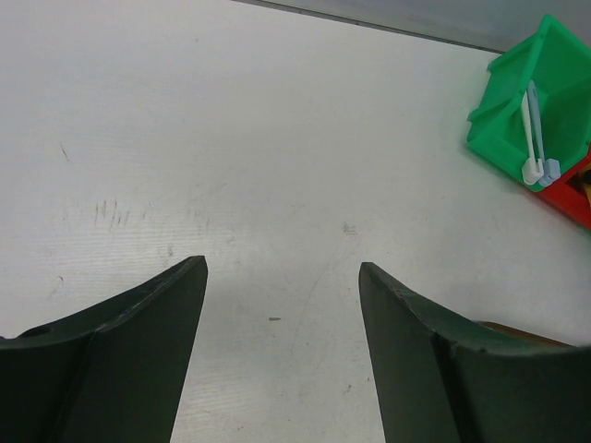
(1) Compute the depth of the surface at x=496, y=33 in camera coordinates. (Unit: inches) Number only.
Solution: 21.1
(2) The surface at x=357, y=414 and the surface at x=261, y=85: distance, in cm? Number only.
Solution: 37.8
